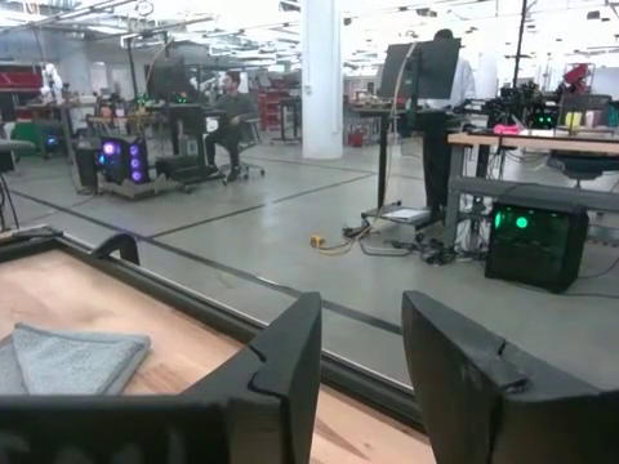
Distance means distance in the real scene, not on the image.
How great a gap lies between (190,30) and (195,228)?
3170 millimetres

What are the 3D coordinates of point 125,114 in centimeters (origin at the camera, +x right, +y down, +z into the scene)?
(-202.8, -130.5, 467.8)

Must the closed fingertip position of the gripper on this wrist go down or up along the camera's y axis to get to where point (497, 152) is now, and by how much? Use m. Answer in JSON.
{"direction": "up", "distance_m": 0.531}

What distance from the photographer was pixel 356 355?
72.13 inches

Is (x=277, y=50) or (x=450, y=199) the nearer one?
(x=450, y=199)

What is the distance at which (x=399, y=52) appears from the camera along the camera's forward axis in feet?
10.49

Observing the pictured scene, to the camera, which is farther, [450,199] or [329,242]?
[329,242]

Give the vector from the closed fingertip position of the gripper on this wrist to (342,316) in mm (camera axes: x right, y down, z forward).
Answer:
(157, 416, 2050)

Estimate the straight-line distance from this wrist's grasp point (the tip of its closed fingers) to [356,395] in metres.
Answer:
0.28

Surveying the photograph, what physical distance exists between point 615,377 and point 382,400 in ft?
5.86

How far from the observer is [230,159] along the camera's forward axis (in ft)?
17.20

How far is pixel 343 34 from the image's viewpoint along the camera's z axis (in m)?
5.34

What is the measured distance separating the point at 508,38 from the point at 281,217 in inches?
117.45

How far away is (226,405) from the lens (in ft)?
0.12

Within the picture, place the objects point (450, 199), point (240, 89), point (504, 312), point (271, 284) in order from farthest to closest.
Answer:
point (240, 89) → point (450, 199) → point (271, 284) → point (504, 312)

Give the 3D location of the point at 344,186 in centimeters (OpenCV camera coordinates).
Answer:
(42.0, -53.7, 492.7)

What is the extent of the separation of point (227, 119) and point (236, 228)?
2.09 meters

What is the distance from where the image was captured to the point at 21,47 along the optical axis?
16.963 ft

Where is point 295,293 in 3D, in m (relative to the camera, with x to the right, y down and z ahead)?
(-0.076, 0.352, 2.417)

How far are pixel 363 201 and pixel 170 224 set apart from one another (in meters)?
1.88

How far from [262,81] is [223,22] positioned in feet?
2.90

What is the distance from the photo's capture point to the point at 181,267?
2805mm

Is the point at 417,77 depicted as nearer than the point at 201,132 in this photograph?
Yes

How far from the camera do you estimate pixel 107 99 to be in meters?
4.91

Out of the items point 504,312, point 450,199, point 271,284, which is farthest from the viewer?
point 450,199

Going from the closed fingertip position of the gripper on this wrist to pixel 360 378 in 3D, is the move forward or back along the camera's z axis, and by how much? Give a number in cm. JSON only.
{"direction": "forward", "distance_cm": 26.0}

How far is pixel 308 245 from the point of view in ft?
10.39
